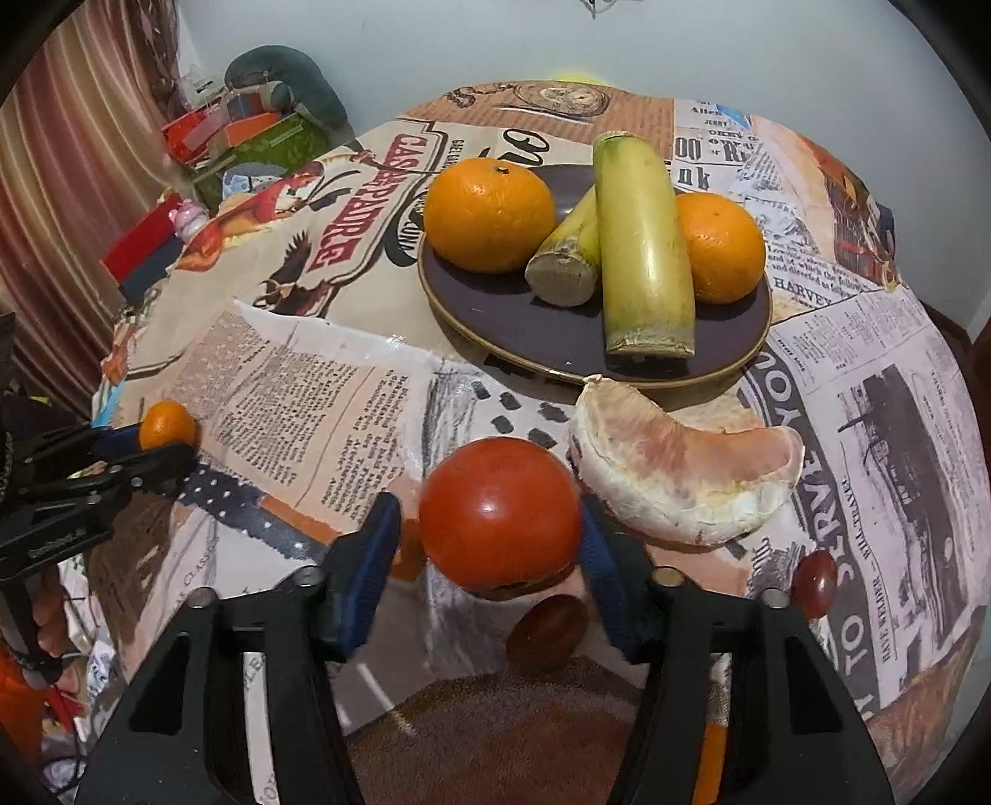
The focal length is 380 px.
Can the hand, opened 10 cm, get around the glossy red tomato at (x=500, y=509)?
(A) No (B) Yes
(B) Yes
How far off is the orange at (x=487, y=210) from whoever took this picture?
(A) 33 cm (B) 7 cm (C) 15 cm
(C) 15 cm
Ranking the dark round plate and the glossy red tomato at (x=500, y=509) by distance from the camera, which comes out farther?
(A) the dark round plate (B) the glossy red tomato
(A) the dark round plate
